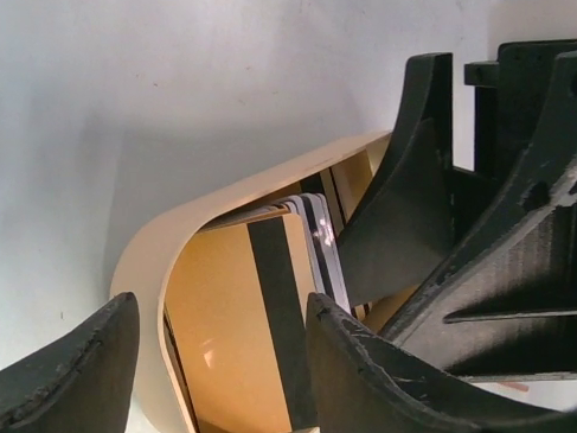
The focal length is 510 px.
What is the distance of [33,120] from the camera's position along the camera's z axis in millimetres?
168

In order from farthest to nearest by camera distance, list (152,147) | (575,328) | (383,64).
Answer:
(383,64), (152,147), (575,328)

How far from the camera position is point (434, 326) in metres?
0.170

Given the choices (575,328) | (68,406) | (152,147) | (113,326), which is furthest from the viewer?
(152,147)

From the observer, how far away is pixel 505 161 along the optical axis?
0.665 ft

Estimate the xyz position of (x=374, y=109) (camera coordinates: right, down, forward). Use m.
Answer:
(0.050, -0.063, 0.316)

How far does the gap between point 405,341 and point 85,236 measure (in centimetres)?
11.8

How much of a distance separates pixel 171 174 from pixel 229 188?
0.025 m

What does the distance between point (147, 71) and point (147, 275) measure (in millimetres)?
88

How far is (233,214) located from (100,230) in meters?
0.051

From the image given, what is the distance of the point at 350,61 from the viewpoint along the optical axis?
29.9 cm

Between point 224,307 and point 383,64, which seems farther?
point 383,64

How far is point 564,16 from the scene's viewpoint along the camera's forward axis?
0.186m

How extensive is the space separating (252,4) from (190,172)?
0.089 m

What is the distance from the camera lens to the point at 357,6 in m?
0.305

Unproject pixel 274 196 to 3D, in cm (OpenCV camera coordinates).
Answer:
(-0.6, -0.8, 20.5)

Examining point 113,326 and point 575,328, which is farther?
point 575,328

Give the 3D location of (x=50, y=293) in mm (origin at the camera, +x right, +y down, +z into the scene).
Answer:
(-85, 27, 170)

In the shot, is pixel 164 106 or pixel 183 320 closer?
pixel 183 320

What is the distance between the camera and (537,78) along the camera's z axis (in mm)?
185

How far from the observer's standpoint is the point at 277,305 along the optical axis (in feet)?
0.630

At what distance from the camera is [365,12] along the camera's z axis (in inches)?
12.26

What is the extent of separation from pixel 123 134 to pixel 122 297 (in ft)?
0.271
